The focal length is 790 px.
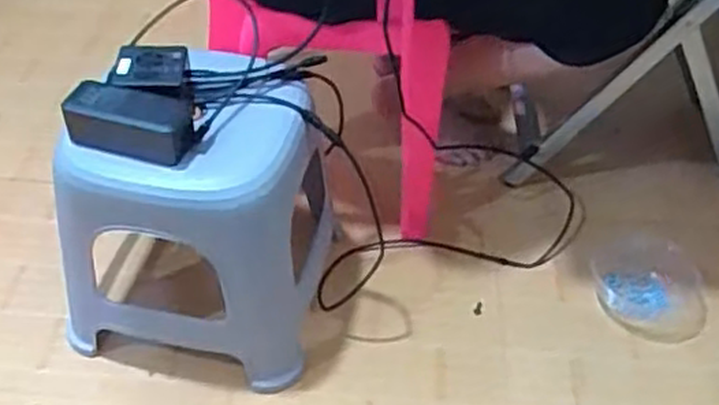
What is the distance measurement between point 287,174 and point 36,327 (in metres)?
0.466

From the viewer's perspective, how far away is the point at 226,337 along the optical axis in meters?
0.926

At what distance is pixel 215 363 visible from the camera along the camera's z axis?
99.0cm

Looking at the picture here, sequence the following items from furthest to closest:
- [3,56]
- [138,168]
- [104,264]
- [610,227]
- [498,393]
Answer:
[3,56]
[610,227]
[104,264]
[498,393]
[138,168]

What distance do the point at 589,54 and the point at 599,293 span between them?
325 mm

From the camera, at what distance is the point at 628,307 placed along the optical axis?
109.1 cm

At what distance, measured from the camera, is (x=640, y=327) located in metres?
1.081

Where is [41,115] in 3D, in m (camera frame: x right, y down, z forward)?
(-0.527, -0.144, 1.277)

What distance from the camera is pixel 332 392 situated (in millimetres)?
994

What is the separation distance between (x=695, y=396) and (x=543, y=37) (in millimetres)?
478

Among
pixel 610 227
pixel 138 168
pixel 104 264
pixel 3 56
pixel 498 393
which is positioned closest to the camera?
pixel 138 168

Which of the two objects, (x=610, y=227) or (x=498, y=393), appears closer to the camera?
(x=498, y=393)

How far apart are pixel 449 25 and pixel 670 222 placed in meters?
0.481

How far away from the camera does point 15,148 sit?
128.0 centimetres

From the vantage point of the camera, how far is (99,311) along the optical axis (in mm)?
948

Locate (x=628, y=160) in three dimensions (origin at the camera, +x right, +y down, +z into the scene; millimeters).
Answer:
(453, -71, 1356)

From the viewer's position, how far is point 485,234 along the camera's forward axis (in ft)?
3.835

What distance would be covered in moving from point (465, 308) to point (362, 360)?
0.537 feet

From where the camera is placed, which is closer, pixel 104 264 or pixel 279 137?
pixel 279 137

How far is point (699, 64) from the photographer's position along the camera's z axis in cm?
108.8

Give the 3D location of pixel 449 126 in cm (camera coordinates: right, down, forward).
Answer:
(15.9, -13.5, 141.1)

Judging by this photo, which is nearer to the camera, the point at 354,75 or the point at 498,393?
the point at 498,393

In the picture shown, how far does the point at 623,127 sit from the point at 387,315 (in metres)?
0.538
